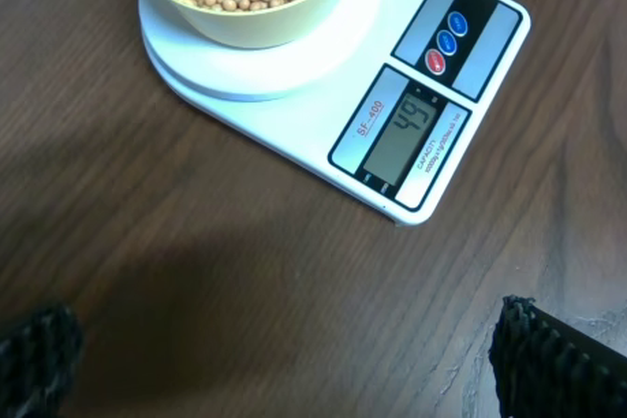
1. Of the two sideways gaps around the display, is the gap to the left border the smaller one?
No
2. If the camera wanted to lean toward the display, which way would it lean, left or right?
Right
